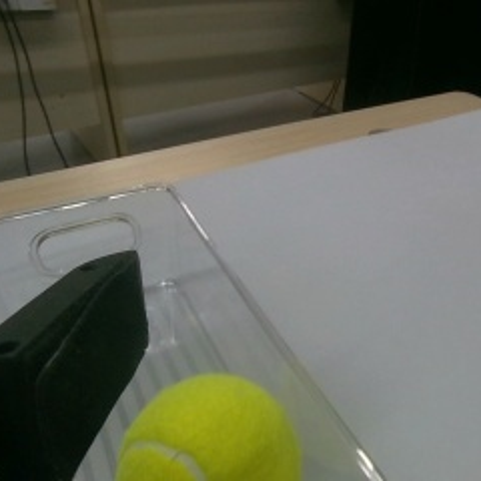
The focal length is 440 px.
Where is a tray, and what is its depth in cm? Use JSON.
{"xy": [213, 335], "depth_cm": 25.8}
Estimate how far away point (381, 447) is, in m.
0.214
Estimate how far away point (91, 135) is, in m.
1.474
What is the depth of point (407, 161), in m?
0.453
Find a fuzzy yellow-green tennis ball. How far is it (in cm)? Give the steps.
Position in the image: (211, 433)
Opposite edges: (129, 427), (291, 427)
Apparent size = 291 - 129 = 162 px
Real size ≈ 5.7 cm
Depth = focal length · real size / apparent size = 440 · 5.7 / 162 = 15.5 cm
